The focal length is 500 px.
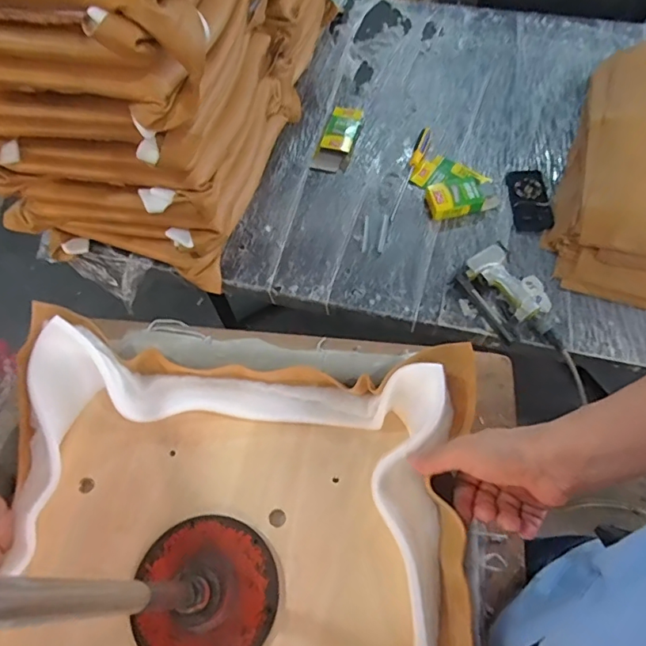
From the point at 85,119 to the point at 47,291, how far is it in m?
1.304

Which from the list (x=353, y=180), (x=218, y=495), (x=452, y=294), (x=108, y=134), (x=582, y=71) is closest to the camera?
(x=218, y=495)

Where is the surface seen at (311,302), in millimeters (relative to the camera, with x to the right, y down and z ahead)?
(-24, -44, 1060)

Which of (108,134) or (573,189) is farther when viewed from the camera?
(573,189)

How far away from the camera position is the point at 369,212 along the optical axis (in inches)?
45.01

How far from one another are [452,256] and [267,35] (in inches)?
24.45

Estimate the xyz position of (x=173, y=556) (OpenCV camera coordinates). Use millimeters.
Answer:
(-153, 239, 516)

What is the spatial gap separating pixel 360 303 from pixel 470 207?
333 millimetres

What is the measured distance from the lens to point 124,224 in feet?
3.382

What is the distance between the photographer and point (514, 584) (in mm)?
544

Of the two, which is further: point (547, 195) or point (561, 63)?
point (561, 63)

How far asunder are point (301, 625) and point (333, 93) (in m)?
1.215

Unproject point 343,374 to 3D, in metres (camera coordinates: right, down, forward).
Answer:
(0.024, 0.059, 0.584)

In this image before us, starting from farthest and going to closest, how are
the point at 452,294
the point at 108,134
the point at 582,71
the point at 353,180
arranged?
the point at 582,71 > the point at 353,180 > the point at 452,294 > the point at 108,134

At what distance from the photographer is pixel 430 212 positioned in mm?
1130

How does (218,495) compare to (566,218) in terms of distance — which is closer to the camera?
(218,495)

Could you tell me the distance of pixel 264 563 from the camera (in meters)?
0.516

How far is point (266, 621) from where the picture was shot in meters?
0.497

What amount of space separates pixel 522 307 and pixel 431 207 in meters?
0.303

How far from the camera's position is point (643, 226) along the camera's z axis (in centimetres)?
98.9

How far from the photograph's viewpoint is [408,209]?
114.6 centimetres

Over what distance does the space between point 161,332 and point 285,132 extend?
76.9 centimetres

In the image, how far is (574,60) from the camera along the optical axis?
4.363 ft
